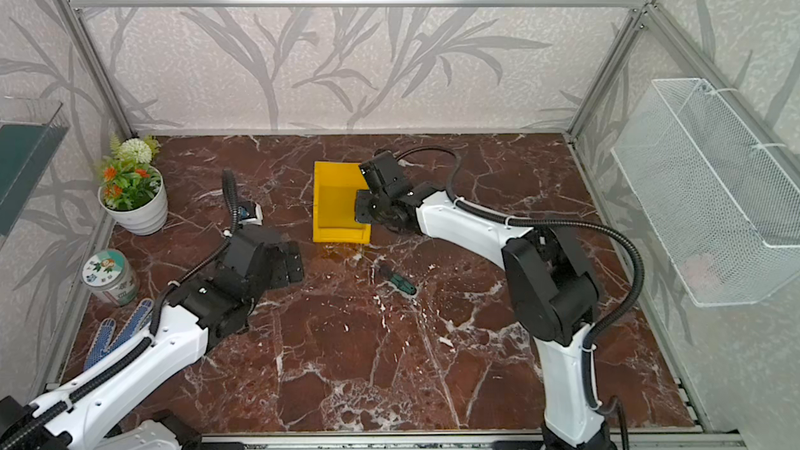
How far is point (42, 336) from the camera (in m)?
0.922
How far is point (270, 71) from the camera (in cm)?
113.1
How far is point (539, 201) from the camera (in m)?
1.106
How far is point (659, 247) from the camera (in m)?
0.798
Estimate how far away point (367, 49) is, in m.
1.090
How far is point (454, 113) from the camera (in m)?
1.245
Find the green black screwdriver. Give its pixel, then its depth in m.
(404, 282), 0.943 m
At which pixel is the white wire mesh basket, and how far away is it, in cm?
(753, 241), 61.6 cm
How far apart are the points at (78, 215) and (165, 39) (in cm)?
44.1
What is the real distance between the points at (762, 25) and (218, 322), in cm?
94.2
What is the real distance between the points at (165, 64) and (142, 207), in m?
0.365
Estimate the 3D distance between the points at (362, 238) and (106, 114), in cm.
70.8
